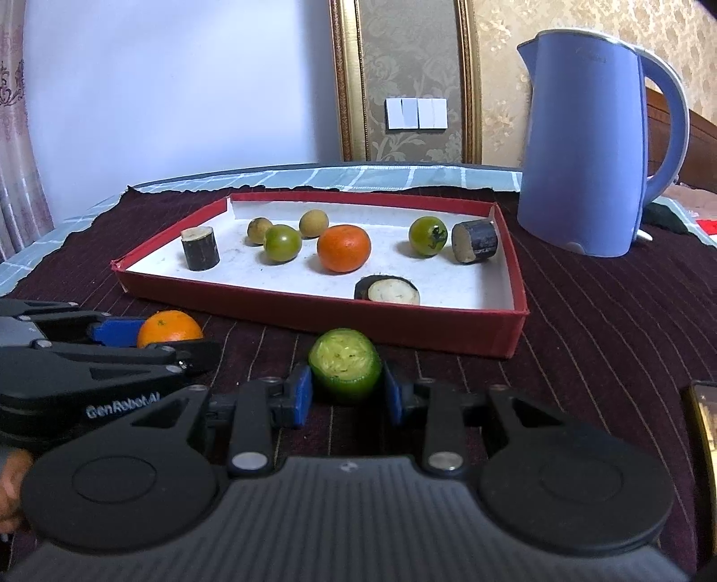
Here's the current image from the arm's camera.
Question: How wide is the orange at (344, 245), for grasping purposes? Round it. Don't use digits.
Answer: Four centimetres

Question: How far is the dark maroon cloth from where the picture was taken? Round it. Don't use digits.
Answer: Seventeen centimetres

Question: Please tell me whether the orange at (344, 245) or the red tray is farther from the camera.
Answer: The orange

